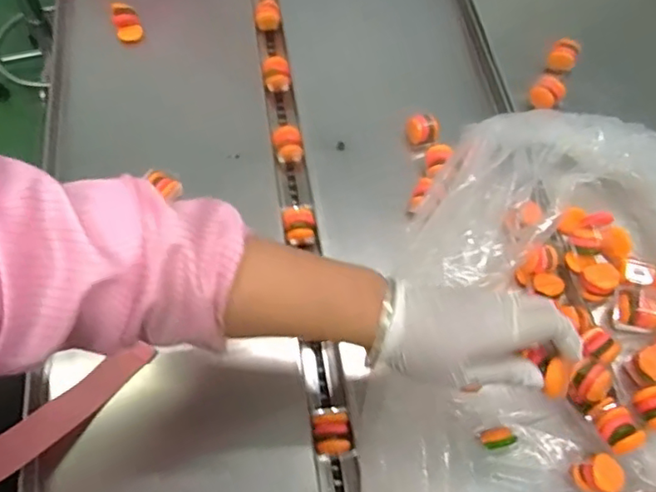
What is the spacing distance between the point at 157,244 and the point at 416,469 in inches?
10.30

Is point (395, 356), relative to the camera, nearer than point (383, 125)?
Yes

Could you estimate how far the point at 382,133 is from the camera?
4.892ft

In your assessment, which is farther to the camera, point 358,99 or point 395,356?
point 358,99

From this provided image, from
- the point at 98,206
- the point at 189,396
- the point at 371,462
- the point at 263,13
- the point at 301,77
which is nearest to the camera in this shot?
the point at 98,206

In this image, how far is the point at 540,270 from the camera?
0.527m

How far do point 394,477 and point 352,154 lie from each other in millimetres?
1154

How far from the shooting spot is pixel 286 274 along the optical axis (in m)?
0.352

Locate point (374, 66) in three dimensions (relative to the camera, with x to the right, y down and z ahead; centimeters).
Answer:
(11.7, -45.4, 143.4)

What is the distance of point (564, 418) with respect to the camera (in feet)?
1.621

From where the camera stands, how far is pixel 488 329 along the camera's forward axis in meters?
0.366

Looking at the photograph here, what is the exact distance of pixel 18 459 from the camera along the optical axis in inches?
17.56

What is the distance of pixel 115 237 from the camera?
1.097 ft

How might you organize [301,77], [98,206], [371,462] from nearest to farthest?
[98,206], [371,462], [301,77]

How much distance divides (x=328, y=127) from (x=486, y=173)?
1100 millimetres

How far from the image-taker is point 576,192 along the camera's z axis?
54.5cm

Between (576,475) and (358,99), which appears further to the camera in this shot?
(358,99)

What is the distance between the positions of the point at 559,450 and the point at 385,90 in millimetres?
1120

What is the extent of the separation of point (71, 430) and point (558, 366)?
0.385 meters

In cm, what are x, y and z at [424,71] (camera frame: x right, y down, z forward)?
(23.4, -42.4, 137.8)

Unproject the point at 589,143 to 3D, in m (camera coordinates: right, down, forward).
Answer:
(0.249, -0.098, 0.542)

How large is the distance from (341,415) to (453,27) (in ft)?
3.464

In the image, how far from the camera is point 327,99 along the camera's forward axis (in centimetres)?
154.3
